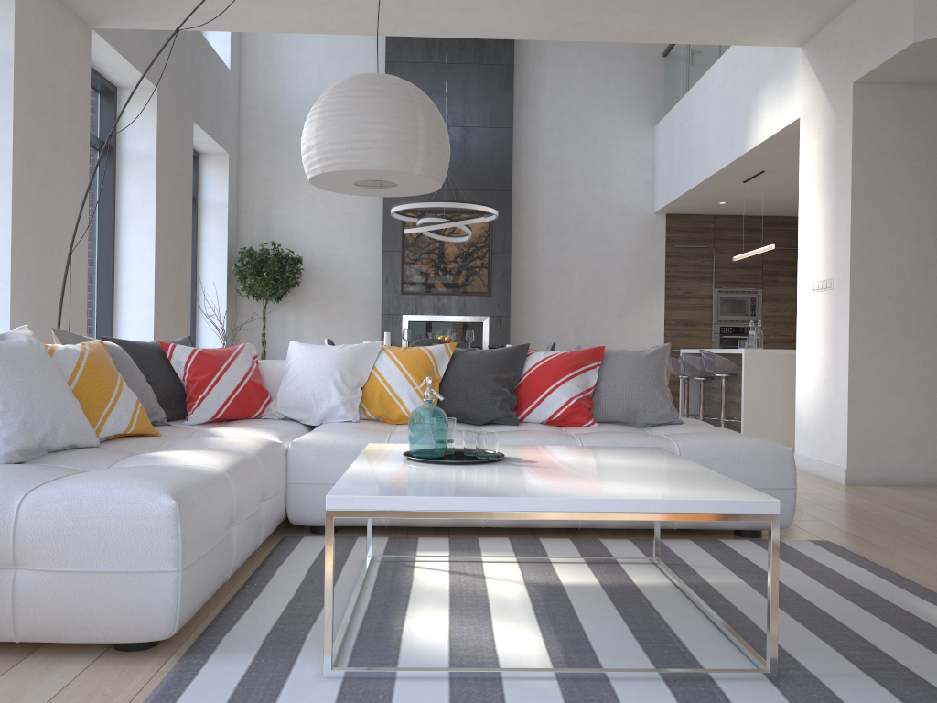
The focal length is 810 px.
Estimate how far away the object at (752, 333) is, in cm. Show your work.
Edge pixels: (752, 320), (752, 348)
True size ≈ 26.3 cm
Apparent size = 348 - 320 = 28 px
Distance = focal length × true size / apparent size = 810 × 26.3 / 28 = 760.8 cm
